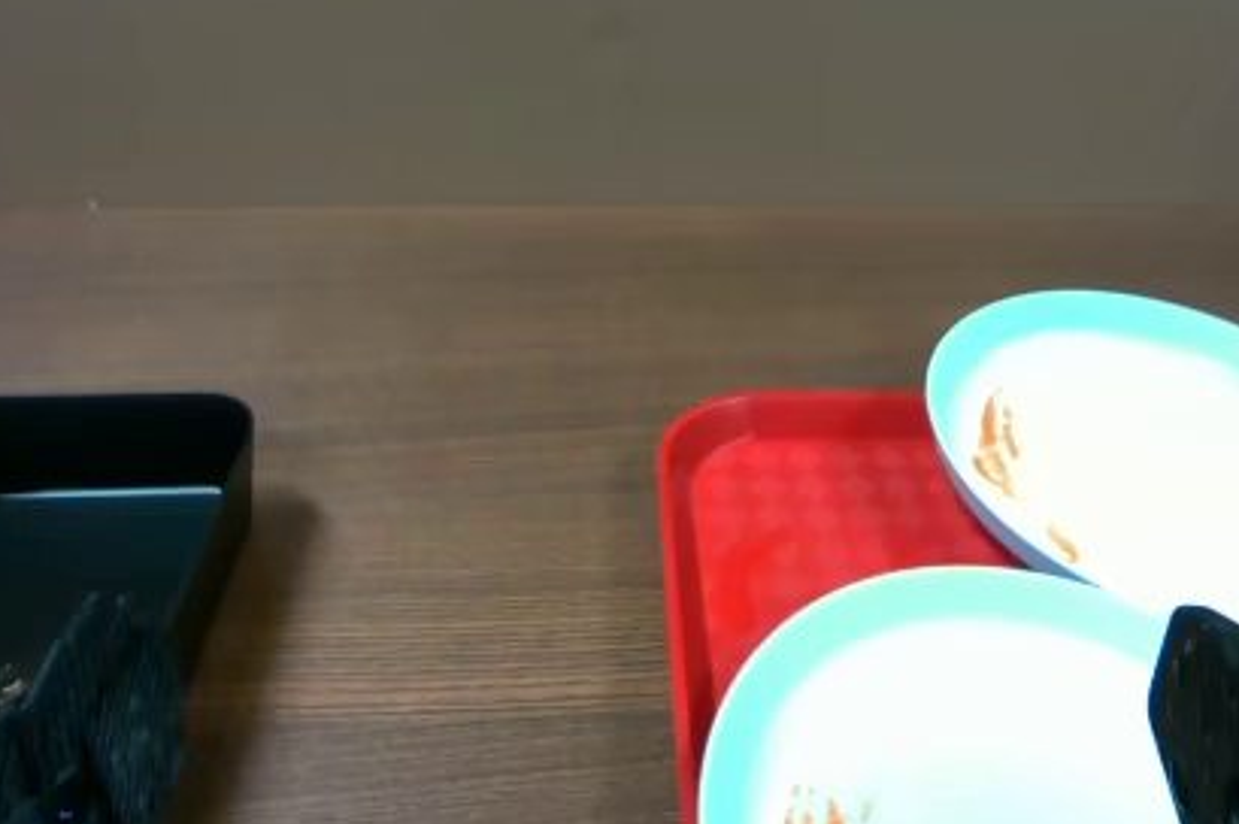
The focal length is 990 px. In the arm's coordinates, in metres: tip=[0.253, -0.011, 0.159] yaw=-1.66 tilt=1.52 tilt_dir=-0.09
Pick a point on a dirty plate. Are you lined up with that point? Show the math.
Dirty plate: at (1170, 461)
Where the gripper would land if lowered vertically: below the picture
Offset right in the picture ≈ 0.217 m
Offset up in the picture ≈ 0.256 m
Picture right, in the arm's axes = (cos(yaw), sin(yaw)) = (cos(-1.66), sin(-1.66)) = (-0.089, -0.996)
Picture up, in the arm's axes = (-sin(yaw), cos(yaw)) = (0.996, -0.089)
Move = offset right × picture right + offset up × picture up = 0.217 × (-0.089, -0.996) + 0.256 × (0.996, -0.089) = (0.236, -0.239) m
Target = tip + move = (0.253, -0.011) + (0.236, -0.239) = (0.489, -0.250) m
Length of the move = √(0.236² + (-0.239)²) = 0.336 m
Lined up (within 0.02 m)? 0.336 ≥ 0.02, so no
